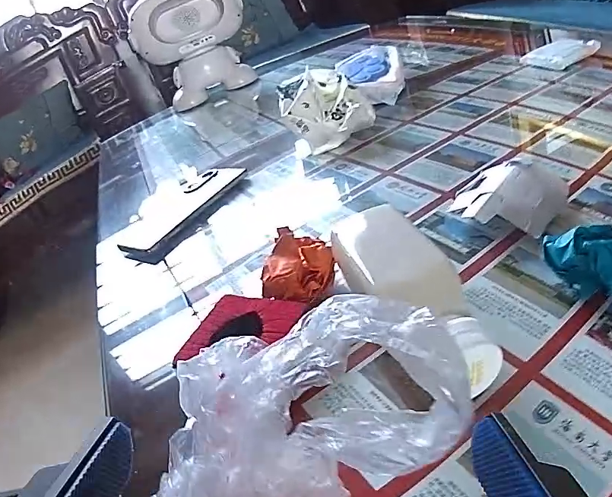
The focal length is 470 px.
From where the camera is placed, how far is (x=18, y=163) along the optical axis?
1738mm

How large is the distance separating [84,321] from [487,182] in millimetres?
1441

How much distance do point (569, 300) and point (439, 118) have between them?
1.102ft

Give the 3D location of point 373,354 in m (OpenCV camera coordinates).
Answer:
(0.039, 0.061, 0.264)

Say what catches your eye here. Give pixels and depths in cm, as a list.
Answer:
- orange wrapper (297,266): 30.4 cm
- small white box (518,194): 31.2 cm
- white bag (328,106): 53.7 cm
- teal wrapper (594,258): 22.1 cm
- translucent white container (396,262): 24.4 cm

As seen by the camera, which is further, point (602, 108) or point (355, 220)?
point (602, 108)

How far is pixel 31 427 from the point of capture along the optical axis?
3.523 ft

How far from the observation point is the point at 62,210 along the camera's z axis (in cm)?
154.8

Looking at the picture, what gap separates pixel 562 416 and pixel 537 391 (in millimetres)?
20

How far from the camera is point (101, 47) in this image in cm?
189.3

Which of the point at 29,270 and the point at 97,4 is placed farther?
the point at 97,4

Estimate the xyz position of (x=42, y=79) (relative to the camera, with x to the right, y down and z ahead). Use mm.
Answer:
(-1211, -817, 1823)

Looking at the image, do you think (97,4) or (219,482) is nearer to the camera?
(219,482)

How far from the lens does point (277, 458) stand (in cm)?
11.8

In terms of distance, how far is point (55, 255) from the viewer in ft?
5.21

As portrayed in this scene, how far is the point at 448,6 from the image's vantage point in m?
1.64

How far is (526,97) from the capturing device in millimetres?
512

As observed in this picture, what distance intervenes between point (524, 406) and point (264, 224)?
294 millimetres
